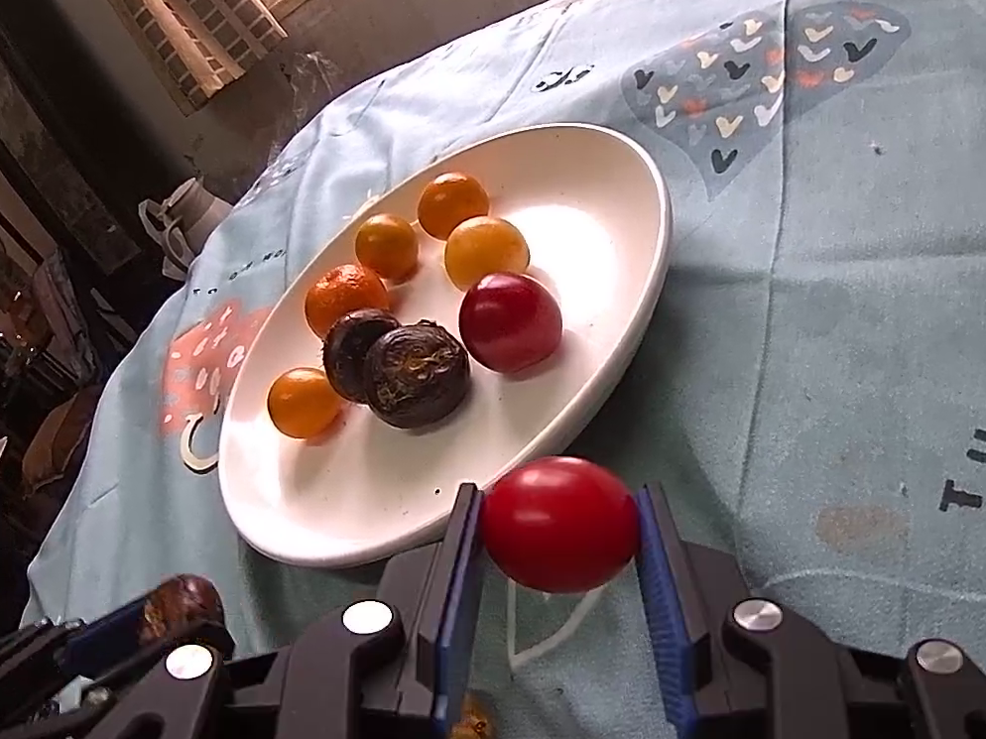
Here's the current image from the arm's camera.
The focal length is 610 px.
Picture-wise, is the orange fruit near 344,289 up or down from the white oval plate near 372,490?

up

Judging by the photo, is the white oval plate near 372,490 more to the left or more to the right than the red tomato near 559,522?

left

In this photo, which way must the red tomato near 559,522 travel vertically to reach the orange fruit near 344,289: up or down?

up

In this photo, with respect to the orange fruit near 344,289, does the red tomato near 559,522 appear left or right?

right

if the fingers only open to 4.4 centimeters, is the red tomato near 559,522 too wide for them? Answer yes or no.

No

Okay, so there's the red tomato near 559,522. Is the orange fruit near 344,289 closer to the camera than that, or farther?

farther

